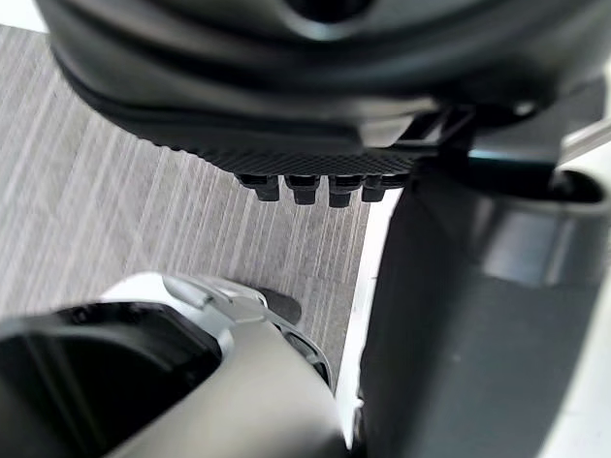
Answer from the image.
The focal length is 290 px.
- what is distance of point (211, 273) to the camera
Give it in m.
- 0.588 m
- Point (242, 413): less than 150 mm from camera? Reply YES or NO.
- YES
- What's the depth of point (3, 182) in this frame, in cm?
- 57.6 cm
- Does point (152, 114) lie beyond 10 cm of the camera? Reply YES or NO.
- NO
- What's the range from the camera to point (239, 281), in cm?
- 59.2 cm
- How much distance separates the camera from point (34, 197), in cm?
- 57.7 cm
